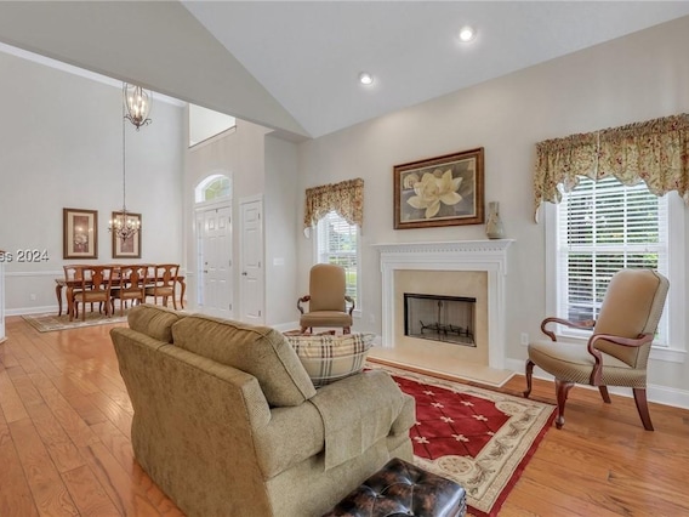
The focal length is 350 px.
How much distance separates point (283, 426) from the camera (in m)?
1.19

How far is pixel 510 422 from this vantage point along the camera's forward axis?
2.57 m

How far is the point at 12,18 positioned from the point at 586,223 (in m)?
5.23

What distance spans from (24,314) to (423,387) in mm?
8054

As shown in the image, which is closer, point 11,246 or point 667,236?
point 667,236

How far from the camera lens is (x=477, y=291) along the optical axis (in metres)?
3.92

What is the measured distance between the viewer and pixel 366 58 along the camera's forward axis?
4.03 m

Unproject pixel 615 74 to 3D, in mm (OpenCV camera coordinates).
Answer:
(2404, -1629, 3121)

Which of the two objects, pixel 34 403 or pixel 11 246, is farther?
pixel 11 246

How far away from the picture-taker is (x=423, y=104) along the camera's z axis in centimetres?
434

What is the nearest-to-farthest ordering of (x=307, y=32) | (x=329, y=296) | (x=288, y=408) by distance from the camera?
(x=288, y=408) < (x=307, y=32) < (x=329, y=296)

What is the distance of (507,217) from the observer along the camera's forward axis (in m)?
3.70

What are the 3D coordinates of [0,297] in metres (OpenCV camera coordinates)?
(-4.19, 0.48, 4.23)

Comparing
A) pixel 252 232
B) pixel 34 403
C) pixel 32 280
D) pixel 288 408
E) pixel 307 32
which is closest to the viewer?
pixel 288 408

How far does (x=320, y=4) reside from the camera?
352cm

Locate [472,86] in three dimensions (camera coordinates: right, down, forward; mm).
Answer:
(1441, -1933, 3952)

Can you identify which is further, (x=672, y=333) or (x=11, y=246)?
(x=11, y=246)

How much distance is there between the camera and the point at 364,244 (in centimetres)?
496

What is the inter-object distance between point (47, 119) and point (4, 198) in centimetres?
184

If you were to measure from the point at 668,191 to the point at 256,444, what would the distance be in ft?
11.6

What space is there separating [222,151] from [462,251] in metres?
5.08

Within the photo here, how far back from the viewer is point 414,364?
3.93 meters

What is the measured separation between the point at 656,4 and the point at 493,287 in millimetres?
2694
